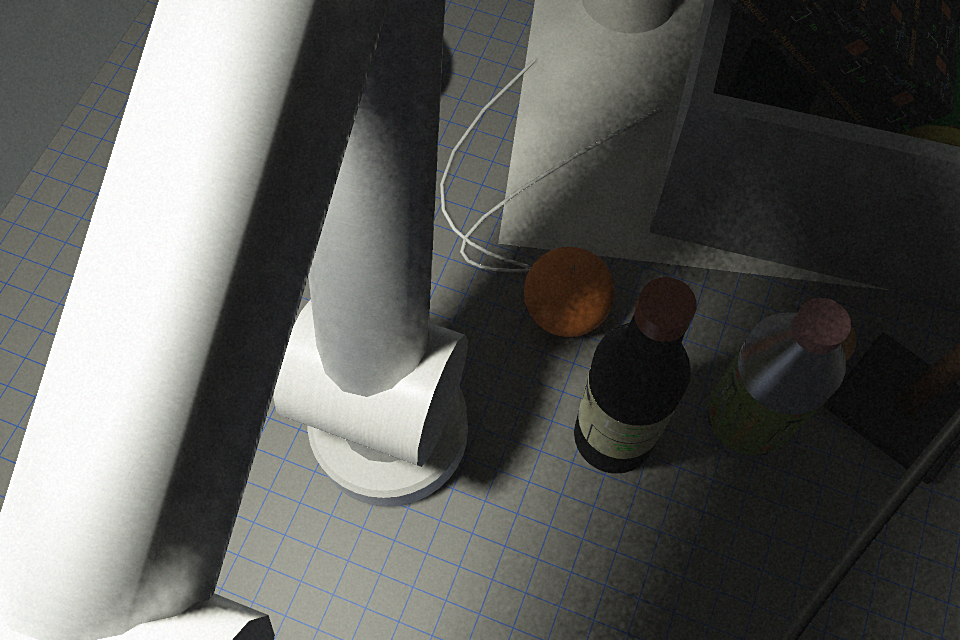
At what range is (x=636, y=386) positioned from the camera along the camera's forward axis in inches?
21.51

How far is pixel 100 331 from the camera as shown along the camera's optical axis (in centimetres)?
26.3

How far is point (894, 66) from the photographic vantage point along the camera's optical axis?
639mm

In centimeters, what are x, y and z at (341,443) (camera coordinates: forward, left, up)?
(66.4, 9.8, -8.7)

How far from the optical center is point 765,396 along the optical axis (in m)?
0.58

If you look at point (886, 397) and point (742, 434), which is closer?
point (742, 434)

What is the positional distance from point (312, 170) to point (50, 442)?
10.8 cm

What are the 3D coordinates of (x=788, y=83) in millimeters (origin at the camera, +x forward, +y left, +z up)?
(781, -256, 197)

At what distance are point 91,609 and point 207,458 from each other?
5.1 cm

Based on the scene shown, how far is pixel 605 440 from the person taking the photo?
628 mm

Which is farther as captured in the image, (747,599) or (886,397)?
(886,397)

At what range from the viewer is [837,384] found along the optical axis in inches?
22.70

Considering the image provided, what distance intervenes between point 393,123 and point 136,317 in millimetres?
163

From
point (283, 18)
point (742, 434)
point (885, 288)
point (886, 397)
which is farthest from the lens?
point (885, 288)

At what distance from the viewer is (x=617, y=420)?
1.919ft

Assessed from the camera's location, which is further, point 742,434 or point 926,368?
point 926,368

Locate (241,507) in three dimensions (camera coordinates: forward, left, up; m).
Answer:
(0.681, 0.173, -0.136)

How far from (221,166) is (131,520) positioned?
0.335 ft

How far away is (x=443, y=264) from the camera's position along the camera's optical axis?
76.1 cm

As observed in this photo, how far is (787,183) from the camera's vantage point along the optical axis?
2.170ft

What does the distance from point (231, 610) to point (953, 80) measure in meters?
0.62

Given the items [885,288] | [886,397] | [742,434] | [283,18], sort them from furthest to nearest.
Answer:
[885,288]
[886,397]
[742,434]
[283,18]

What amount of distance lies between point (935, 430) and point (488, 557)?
13.30 inches
